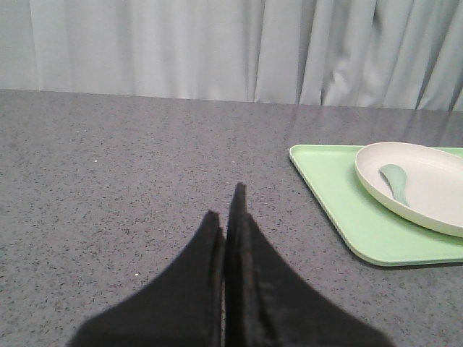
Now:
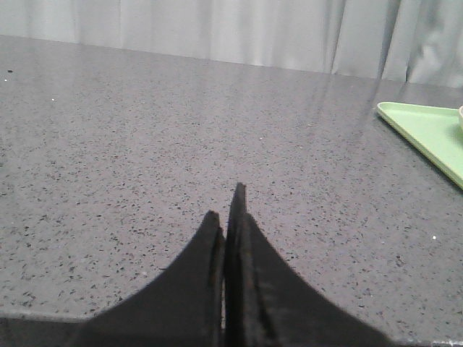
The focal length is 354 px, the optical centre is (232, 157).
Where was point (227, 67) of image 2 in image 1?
[153, 104]
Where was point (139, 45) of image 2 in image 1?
[59, 83]
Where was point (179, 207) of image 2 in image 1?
hidden
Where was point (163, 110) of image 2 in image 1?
[84, 180]
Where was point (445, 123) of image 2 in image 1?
[346, 162]
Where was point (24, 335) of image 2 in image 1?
out of view
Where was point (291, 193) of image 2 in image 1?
hidden
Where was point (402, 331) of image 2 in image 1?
out of view
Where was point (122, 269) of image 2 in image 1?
out of view
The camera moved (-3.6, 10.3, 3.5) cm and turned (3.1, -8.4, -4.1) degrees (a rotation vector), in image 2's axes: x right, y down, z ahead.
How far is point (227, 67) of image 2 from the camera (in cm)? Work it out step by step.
Same point in image 1: (153, 104)
Lens distortion: small
With the camera's turn undone = (153, 104) rotated by (-3.1, 8.4, 4.1) degrees = (210, 121)
Disparity in y = 121 - 67 = 54 px
Pixels from centre = 121 - 157 = -36 px
Depth = (focal length * move down - pixels from centre * move ahead) / disparity = (354 * 10.3 - (-36) * 3.5) / 54 = (3646.2 - (-126)) / 54 = 3772.2 / 54 = 69.9 cm
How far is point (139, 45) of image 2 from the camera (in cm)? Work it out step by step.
Same point in image 1: (59, 83)
Lens distortion: small
With the camera's turn undone = (59, 83) rotated by (-3.1, 8.4, 4.1) degrees = (125, 97)
Disparity in y = 97 - 45 = 52 px
Pixels from centre = 97 - 157 = -60 px
Depth = (focal length * move down - pixels from centre * move ahead) / disparity = (354 * 10.3 - (-60) * 3.5) / 52 = (3646.2 - (-210)) / 52 = 3856.2 / 52 = 74.2 cm
